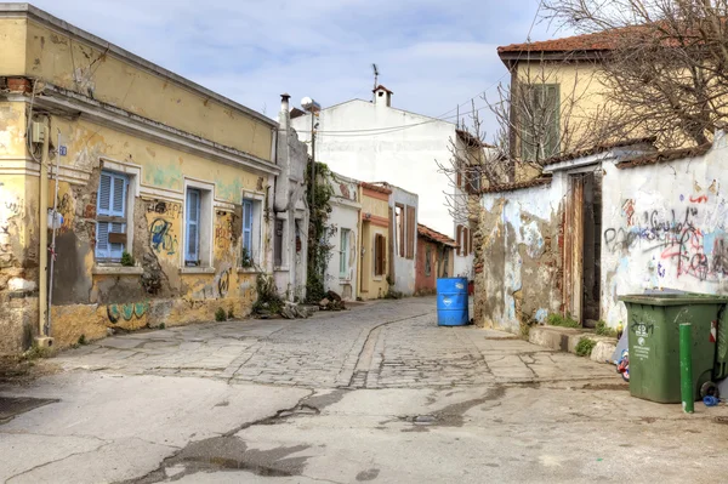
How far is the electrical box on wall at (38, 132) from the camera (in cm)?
987.5
